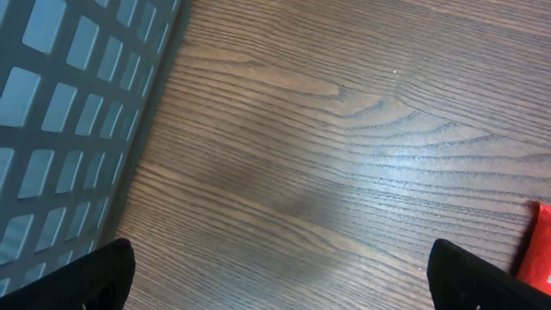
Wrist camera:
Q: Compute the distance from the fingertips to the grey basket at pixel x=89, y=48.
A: approximately 14.3cm
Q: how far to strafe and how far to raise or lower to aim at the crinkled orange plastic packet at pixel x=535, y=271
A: 19.5cm right / 9.8cm down
